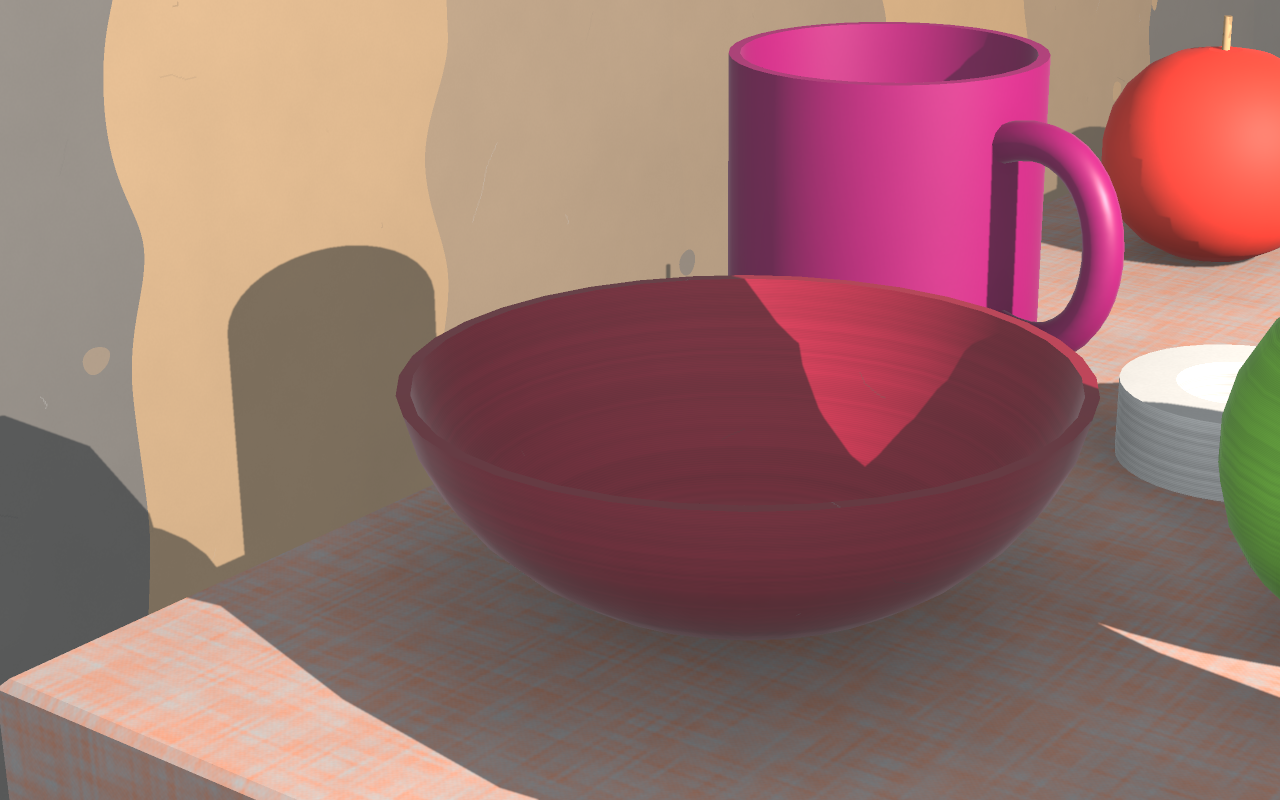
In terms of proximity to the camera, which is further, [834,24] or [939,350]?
[834,24]

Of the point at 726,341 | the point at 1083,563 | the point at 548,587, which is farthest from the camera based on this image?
the point at 726,341

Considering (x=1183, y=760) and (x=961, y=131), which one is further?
(x=961, y=131)

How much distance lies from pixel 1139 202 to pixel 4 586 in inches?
15.08

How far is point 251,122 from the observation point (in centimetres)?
78.7

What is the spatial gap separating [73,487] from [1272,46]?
3.348 feet

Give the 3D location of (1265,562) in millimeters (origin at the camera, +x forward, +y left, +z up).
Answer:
(436, -121, -31)

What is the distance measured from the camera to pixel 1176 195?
674 mm

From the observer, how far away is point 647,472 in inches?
20.52

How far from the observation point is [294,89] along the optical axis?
0.80m

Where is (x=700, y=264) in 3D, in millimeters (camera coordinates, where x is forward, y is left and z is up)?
(1027, -27, 62)

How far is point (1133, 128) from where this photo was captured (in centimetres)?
68.1

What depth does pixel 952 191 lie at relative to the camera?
555mm

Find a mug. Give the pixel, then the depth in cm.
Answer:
(911, 167), 55.1 cm

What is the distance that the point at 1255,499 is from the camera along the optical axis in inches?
17.00

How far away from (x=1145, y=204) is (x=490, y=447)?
0.887ft

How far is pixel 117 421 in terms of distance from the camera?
2.508 feet

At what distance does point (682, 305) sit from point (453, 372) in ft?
0.22
